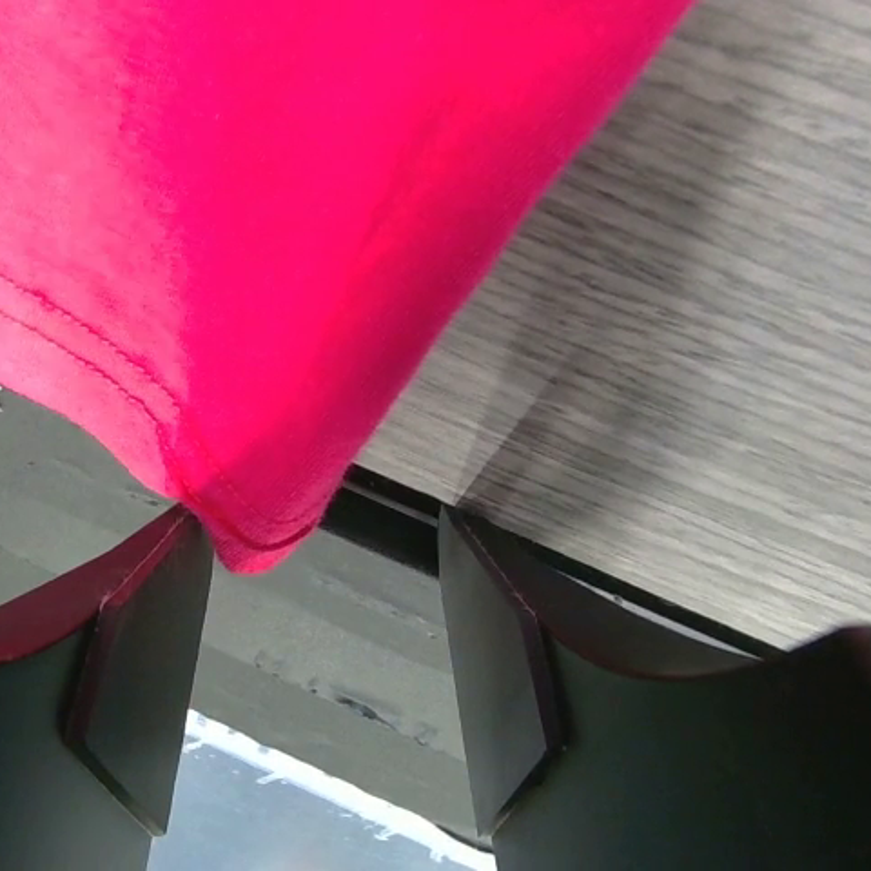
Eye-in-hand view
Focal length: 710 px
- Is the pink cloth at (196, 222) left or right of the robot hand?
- Easy: left.
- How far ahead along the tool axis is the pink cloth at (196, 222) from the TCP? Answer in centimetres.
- 0.9 centimetres more.
